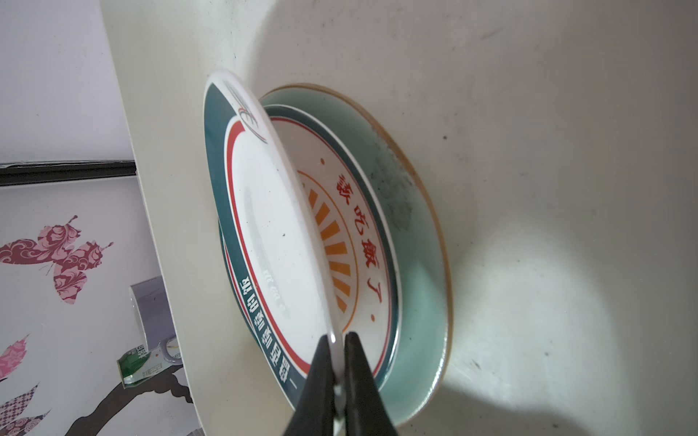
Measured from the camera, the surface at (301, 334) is 15cm away.
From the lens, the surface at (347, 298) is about 12cm away.
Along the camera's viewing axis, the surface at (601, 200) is 7cm out.
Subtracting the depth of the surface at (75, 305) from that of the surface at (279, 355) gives -39cm.
